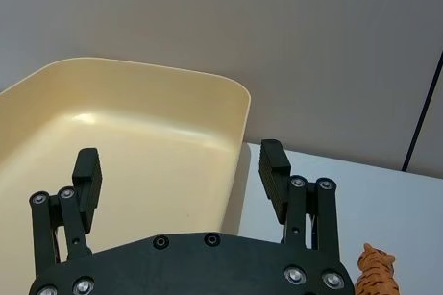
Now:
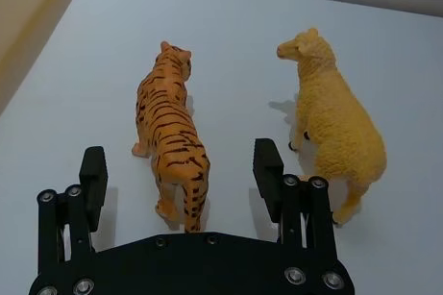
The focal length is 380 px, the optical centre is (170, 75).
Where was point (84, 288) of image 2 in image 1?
on the gripper
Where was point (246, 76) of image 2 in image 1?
[418, 265]
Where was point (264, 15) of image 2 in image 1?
[415, 199]
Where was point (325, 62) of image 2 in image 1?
out of view
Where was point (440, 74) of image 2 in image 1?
out of view
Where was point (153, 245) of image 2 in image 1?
on the gripper
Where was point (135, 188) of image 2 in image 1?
out of view
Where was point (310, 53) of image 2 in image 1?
out of view
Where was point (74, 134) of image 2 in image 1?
out of view
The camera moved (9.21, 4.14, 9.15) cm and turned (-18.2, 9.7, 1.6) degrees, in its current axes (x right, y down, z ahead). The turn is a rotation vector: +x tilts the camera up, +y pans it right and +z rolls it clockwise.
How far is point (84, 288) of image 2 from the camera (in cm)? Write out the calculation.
Same point in image 1: it moves with the camera, so can't triangulate
Depth ≈ 10.1 cm
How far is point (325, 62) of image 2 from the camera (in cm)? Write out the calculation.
Same point in image 1: out of view, so can't triangulate
Depth ≈ 19.4 cm
